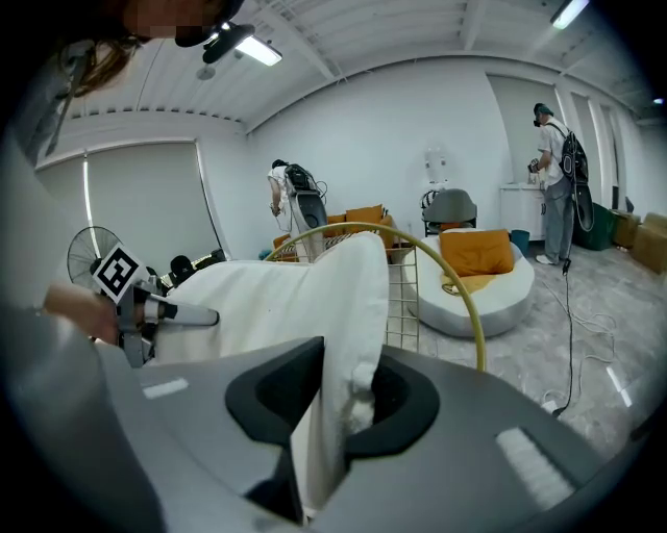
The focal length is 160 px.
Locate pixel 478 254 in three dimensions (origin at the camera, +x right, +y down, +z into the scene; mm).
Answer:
(962, -54, 861)

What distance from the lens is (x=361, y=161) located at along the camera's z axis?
192.5cm

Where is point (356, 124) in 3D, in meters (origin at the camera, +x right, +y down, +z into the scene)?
(0.264, -1.879, 1.729)

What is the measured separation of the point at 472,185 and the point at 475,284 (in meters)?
1.544

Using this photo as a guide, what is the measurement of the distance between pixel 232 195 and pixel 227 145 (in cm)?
93.2

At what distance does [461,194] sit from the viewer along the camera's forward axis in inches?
37.01

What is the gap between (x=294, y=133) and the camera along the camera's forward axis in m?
2.080

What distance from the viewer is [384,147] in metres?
1.736

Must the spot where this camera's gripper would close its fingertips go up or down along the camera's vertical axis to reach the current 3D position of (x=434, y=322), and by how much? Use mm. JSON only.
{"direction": "down", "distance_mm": 290}

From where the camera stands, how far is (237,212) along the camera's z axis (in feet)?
7.758

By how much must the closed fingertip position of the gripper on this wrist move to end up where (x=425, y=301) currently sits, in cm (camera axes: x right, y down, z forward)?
(51.0, 16.9, 71.1)

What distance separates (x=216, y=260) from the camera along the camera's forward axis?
77.24 inches

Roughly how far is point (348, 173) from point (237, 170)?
1.966 metres

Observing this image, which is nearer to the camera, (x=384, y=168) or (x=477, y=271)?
(x=477, y=271)

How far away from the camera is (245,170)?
94.84 inches

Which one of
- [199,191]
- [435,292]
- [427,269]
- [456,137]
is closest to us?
[435,292]

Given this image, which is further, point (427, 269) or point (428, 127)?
point (428, 127)

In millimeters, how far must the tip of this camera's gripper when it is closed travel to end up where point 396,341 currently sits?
915

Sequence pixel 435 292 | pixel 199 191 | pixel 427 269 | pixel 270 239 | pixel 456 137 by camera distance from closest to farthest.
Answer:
pixel 435 292 → pixel 427 269 → pixel 456 137 → pixel 199 191 → pixel 270 239

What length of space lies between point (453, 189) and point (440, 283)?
0.700 m

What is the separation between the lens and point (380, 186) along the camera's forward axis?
6.439 ft

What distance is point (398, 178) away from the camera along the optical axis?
182.9 centimetres

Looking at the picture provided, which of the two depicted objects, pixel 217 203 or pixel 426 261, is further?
pixel 217 203

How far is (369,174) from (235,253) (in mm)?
2431

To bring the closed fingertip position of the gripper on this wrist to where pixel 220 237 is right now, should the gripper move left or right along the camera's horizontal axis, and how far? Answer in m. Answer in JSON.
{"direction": "left", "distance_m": 1.919}

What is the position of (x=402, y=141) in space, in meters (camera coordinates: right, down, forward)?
(0.822, -1.534, 1.614)

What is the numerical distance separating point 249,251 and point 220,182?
127.5 centimetres
